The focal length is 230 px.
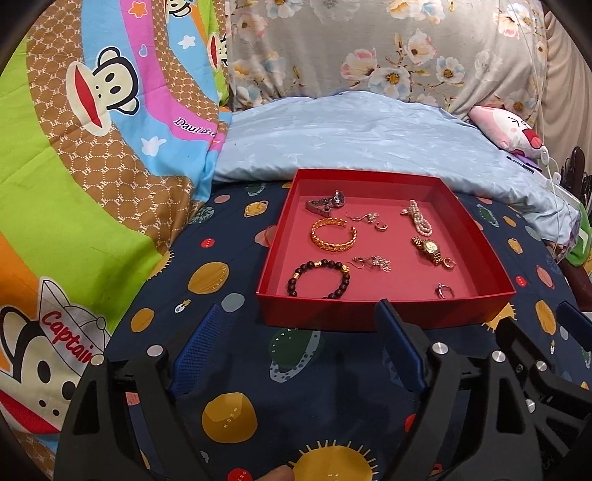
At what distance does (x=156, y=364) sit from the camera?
0.06 meters

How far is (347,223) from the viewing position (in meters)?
0.31

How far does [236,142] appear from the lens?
500 mm

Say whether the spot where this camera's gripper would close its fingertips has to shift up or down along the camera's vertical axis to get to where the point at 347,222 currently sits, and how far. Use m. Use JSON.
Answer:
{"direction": "up", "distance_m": 0.060}

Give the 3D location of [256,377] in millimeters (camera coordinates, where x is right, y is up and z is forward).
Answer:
(-33, -113, 161)

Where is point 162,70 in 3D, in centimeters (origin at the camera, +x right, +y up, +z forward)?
(-36.1, 46.0, 40.4)

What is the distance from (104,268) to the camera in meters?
0.19

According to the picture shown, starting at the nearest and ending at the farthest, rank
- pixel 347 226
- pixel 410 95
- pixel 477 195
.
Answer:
1. pixel 347 226
2. pixel 477 195
3. pixel 410 95

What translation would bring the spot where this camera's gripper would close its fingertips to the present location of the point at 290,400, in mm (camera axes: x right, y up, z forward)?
(-4, -89, 15)

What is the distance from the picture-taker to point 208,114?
1.714 feet

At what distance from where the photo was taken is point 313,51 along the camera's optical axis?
2.596 feet

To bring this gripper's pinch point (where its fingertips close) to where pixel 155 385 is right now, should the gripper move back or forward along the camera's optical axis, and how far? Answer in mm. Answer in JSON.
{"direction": "back", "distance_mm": 80}

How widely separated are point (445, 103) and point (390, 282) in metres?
1.19

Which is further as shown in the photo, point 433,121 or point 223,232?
point 433,121

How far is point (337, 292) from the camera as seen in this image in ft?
0.70

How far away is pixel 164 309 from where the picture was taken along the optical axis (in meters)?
0.21

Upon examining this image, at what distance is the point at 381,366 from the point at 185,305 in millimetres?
203

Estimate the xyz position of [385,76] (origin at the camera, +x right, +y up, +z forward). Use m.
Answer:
(0.433, 0.796, 0.828)

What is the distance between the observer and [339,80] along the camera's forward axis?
0.90 metres

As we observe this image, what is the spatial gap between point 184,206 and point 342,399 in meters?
0.33

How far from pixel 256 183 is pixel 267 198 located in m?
0.07

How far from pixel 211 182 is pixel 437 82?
3.797ft

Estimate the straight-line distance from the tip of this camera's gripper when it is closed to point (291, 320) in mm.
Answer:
65

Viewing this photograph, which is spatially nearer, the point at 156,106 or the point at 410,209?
the point at 410,209

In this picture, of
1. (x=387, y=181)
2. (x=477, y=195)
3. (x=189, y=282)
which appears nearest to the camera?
(x=189, y=282)

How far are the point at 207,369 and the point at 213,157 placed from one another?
384 mm
